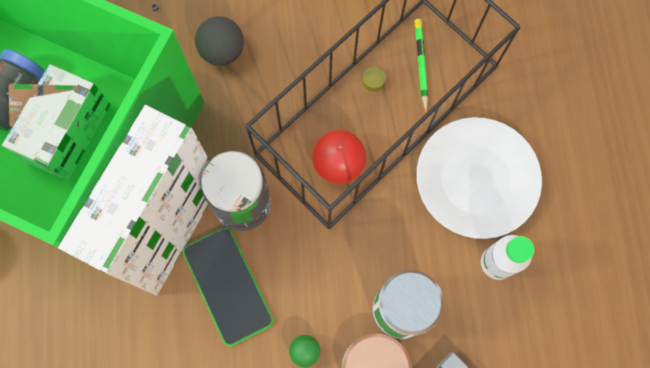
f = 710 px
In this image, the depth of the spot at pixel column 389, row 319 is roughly 0.808 m.
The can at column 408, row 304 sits 0.812 m from the camera.
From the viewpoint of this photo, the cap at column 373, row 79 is 0.984 m away.
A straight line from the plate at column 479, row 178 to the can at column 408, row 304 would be 0.236 m long.
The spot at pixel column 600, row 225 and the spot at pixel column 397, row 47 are 0.368 m apart.
